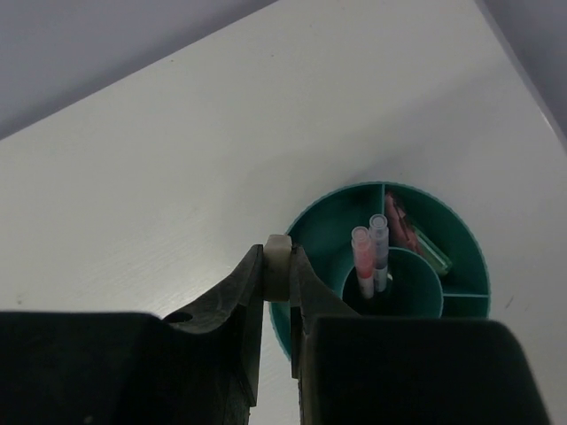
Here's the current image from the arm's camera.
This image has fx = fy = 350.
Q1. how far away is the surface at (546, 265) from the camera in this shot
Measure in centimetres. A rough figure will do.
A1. 33

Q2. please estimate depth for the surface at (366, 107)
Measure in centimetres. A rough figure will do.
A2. 34

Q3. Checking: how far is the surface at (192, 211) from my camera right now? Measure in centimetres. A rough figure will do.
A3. 33

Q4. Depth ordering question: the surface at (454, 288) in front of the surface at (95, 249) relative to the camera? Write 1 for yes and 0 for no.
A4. 1

